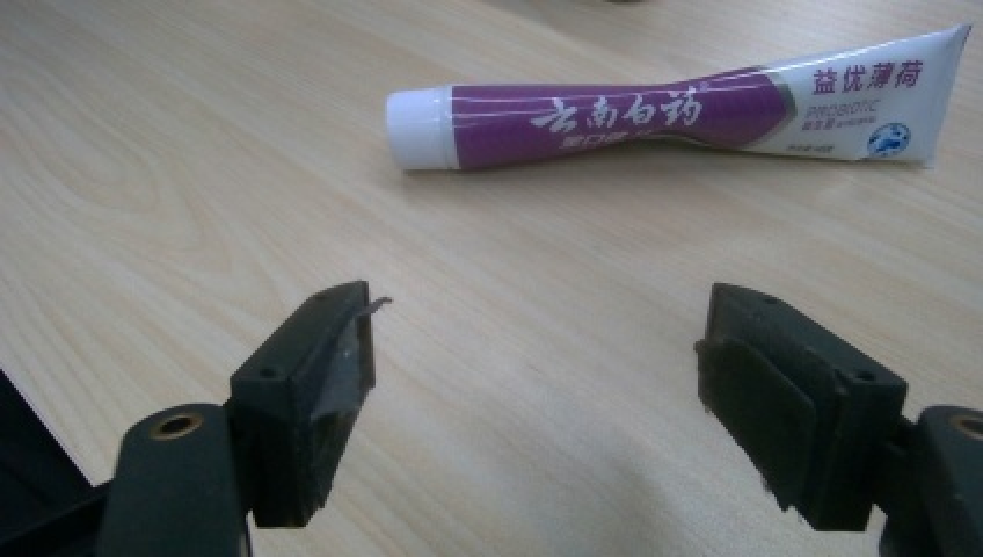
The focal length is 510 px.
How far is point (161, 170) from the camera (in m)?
0.192
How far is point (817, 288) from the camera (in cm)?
15.5
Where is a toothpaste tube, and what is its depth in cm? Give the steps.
Position in the image: (847, 105)
Opposite edges: (398, 158), (948, 94)
Span in the image = sqrt((948 - 398)^2 + (158 - 94)^2) = 554 px
True span ≈ 18.4 cm
Distance from the camera = focal length * true span / span in the image = 510 * 18.4 / 554 = 16.9 cm
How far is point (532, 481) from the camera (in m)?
0.127
